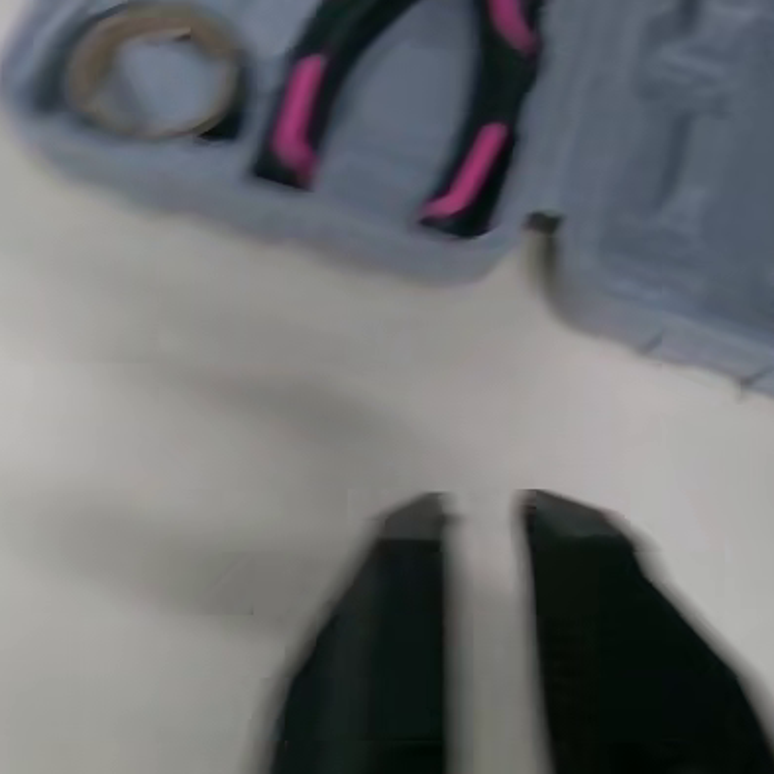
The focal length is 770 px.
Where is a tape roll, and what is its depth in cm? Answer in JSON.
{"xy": [146, 20], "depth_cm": 18.4}
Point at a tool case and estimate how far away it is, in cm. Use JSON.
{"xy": [682, 152], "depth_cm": 19.1}
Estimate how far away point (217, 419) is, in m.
0.164
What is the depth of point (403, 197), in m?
0.178
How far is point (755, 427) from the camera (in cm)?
17.7
